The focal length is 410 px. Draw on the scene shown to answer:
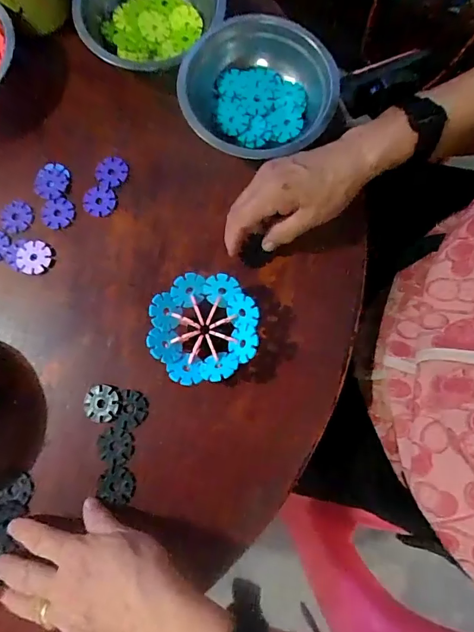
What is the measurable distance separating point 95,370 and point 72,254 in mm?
111

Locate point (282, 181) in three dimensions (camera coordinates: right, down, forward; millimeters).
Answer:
(35, -106, 319)

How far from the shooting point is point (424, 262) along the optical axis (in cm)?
38.8

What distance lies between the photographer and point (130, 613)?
277 millimetres

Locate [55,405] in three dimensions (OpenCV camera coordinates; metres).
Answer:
(-0.161, 0.079, 0.367)

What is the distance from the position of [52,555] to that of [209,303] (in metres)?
0.224

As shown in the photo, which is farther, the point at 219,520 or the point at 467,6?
the point at 467,6

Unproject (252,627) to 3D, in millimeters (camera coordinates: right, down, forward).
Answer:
(10, 202, 279)

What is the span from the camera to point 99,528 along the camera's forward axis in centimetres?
32.5

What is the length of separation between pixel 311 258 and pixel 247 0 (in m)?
0.300

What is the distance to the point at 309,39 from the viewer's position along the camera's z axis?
369 mm

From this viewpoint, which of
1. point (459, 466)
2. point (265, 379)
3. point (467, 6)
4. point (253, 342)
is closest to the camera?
point (459, 466)

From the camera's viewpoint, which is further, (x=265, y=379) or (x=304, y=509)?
(x=304, y=509)

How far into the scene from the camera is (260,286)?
0.383m

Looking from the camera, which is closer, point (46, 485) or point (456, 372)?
point (456, 372)

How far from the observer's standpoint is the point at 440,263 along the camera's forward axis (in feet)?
0.985

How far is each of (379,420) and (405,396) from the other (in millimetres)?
98

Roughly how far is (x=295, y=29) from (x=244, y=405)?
13.75 inches

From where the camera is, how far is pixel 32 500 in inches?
13.88

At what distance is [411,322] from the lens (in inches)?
13.36

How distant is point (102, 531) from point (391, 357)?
26.2 cm

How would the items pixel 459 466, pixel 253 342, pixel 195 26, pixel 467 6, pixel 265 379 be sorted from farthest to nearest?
pixel 467 6
pixel 195 26
pixel 265 379
pixel 253 342
pixel 459 466

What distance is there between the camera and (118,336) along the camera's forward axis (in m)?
0.377
